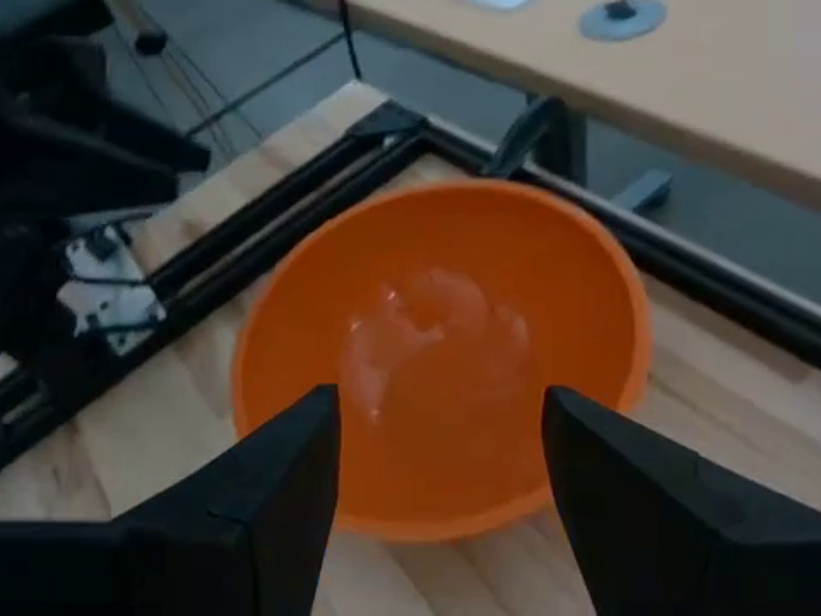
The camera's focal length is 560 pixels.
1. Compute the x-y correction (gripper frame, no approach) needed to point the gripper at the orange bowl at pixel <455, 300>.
3.3 centimetres right, 6.9 centimetres down
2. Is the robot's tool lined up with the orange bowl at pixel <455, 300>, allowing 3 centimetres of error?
no
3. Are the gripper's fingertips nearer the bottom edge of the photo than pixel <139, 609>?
no
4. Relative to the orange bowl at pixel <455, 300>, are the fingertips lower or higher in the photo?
lower
